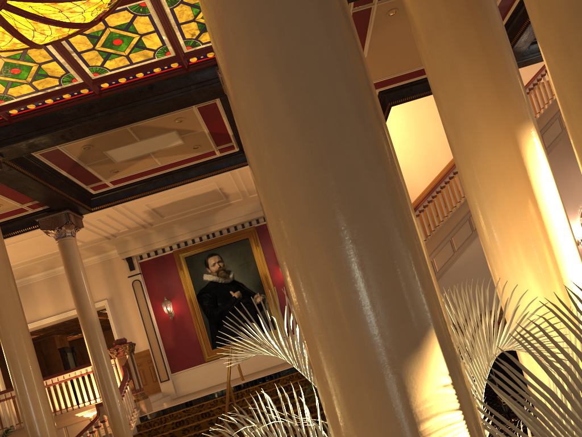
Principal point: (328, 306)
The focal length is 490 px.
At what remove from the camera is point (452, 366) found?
1093mm

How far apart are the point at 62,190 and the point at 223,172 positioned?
10.1 ft

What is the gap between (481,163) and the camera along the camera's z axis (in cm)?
198

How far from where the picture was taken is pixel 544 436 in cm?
135

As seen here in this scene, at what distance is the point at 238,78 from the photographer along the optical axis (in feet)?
3.69

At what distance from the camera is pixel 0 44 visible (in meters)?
4.92

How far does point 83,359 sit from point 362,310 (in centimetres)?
2147

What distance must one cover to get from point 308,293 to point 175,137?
8784 millimetres

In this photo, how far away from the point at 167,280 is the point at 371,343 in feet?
47.6

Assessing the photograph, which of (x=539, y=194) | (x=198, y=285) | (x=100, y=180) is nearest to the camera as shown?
(x=539, y=194)

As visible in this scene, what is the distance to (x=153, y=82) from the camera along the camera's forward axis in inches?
273

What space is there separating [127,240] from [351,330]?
14.6 metres

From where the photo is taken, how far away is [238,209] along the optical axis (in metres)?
14.5

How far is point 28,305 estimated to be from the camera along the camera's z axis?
48.3 ft

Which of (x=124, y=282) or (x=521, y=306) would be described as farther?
(x=124, y=282)

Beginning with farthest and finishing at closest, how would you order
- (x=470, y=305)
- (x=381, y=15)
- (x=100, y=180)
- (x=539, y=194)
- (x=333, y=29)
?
(x=470, y=305) → (x=100, y=180) → (x=381, y=15) → (x=539, y=194) → (x=333, y=29)

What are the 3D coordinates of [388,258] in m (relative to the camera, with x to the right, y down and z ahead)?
(0.12, -0.10, 1.05)

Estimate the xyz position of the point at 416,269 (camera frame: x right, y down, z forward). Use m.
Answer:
(0.19, -0.08, 1.08)

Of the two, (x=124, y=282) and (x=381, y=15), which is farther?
(x=124, y=282)

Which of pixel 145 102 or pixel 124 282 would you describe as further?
pixel 124 282

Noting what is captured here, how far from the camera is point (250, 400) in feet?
33.5

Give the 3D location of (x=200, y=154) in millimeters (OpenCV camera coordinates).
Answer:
(-2628, -3046, 9902)

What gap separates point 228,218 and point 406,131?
6.13m
